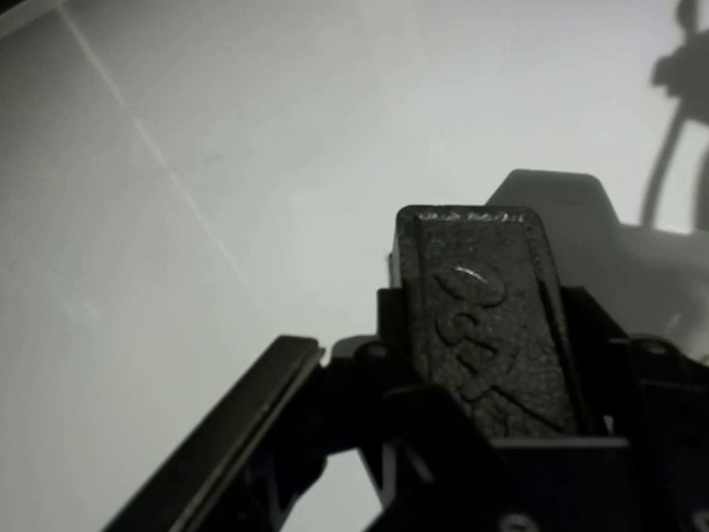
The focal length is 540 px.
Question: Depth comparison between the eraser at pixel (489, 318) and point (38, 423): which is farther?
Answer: point (38, 423)

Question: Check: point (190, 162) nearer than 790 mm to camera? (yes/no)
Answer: Yes

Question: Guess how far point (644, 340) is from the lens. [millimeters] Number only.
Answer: 123

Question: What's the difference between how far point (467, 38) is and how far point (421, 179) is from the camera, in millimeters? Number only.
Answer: 76

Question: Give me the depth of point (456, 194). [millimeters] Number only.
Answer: 310

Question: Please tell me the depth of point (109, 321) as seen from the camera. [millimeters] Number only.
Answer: 353

